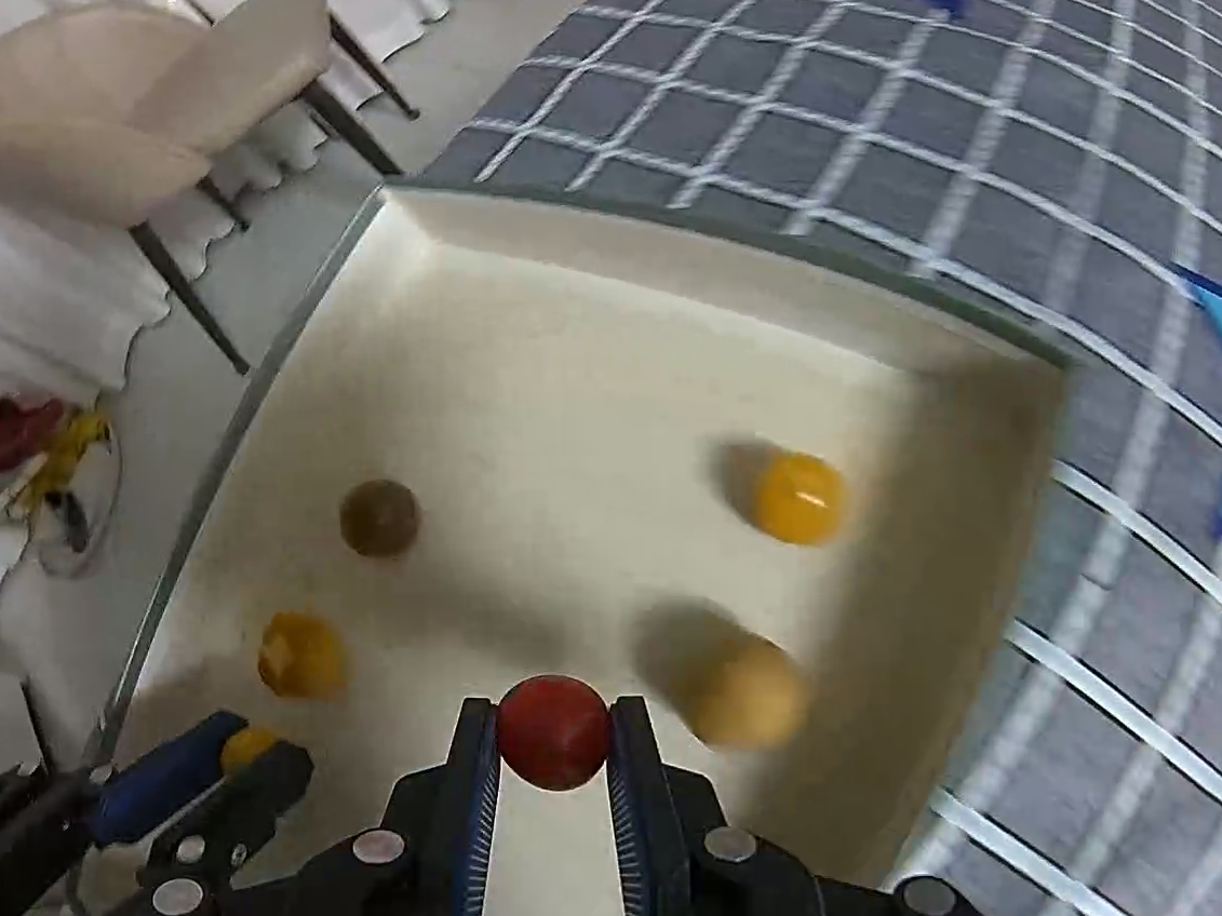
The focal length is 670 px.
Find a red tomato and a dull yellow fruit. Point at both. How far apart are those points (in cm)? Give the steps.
Red tomato: pixel (550, 724), depth ≈ 11.3 cm
Dull yellow fruit: pixel (754, 700), depth ≈ 12.9 cm
Gap across the image ≈ 4.2 cm
Depth gap = 12.9 − 11.3 = 1.6 cm
Total distance = √(gap across the image² + depth gap²) = √(4.2² + 1.6²) = 4.5 cm
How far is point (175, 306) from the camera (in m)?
1.283
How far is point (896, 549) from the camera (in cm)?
14.3
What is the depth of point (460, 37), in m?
1.158
